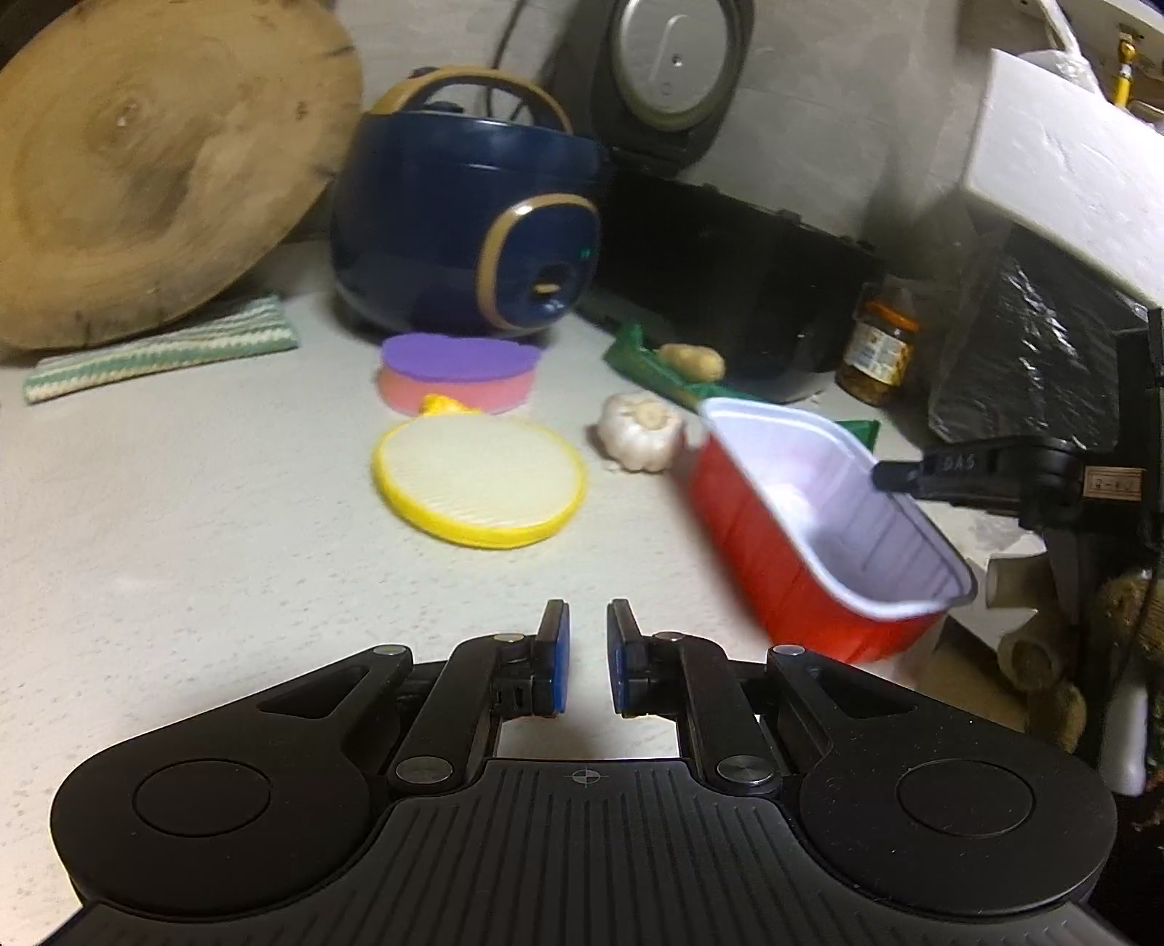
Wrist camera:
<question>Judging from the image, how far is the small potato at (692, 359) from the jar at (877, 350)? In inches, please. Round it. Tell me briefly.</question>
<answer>Close to 11 in.</answer>
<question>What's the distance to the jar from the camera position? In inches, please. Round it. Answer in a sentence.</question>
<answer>It's roughly 22 in from the lens.</answer>
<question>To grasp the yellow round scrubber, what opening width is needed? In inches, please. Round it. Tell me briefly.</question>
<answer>Probably around 4 in.</answer>
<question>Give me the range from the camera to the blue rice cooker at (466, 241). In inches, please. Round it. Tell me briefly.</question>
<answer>Around 13 in.</answer>
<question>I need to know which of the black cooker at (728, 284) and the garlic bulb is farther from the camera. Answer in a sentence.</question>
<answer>I'd go with the black cooker.</answer>
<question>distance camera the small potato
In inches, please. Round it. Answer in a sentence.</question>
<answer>Its depth is about 17 in.</answer>
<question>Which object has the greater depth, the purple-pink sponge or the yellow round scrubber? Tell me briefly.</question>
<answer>The purple-pink sponge, I'd say.</answer>
